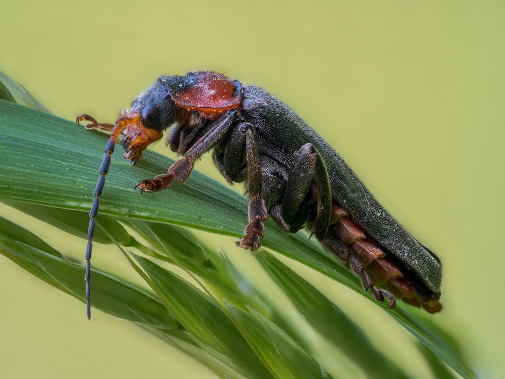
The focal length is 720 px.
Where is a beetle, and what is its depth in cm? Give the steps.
Position in the image: (273, 177)
Opposite edges: (135, 99), (440, 276)
Span in the image = sqrt((440 - 135)^2 + (276 - 99)^2) = 353 px
Actual span: about 1.2 cm
Distance = focal length * actual span / span in the image = 720 * 1.2 / 353 = 2.4 cm
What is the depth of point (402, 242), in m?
0.03
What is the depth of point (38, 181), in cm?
1.8
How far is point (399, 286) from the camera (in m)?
0.03
